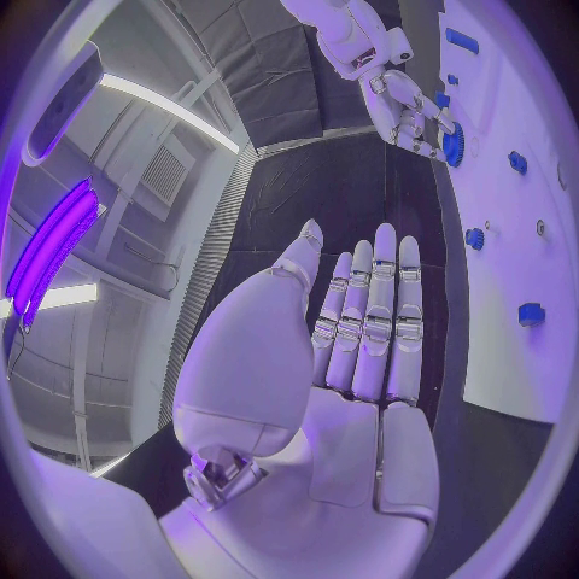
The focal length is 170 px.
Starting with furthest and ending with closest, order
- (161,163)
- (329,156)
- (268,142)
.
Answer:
(161,163) > (268,142) > (329,156)

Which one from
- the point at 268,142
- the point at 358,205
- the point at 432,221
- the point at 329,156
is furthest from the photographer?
the point at 268,142

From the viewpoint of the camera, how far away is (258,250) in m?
1.05

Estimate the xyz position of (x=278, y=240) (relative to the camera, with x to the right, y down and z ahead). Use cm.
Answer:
(-8.8, -24.7, 98.2)

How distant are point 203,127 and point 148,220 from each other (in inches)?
43.17

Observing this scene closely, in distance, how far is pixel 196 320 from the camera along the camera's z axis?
1307 millimetres

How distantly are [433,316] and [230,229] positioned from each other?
1.49 meters

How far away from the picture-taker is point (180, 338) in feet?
4.62

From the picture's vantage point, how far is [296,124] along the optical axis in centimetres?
102.6

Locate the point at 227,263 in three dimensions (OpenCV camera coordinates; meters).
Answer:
(-0.494, -0.168, 1.186)

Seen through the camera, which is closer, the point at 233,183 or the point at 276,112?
the point at 276,112

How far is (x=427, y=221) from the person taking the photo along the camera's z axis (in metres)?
0.57

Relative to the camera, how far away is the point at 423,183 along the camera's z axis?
0.60m

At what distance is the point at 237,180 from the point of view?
156.7 centimetres

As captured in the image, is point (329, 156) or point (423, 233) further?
point (329, 156)

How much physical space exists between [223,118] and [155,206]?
5.385ft

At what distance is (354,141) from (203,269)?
1.54m

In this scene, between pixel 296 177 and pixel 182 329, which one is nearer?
pixel 296 177

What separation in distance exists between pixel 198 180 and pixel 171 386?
2094 millimetres

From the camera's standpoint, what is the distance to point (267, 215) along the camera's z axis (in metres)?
1.09

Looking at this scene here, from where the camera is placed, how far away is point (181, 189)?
68.68 inches

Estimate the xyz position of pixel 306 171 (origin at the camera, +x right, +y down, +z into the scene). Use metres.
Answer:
(0.100, -0.656, 1.018)

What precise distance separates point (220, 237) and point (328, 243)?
110.1 cm
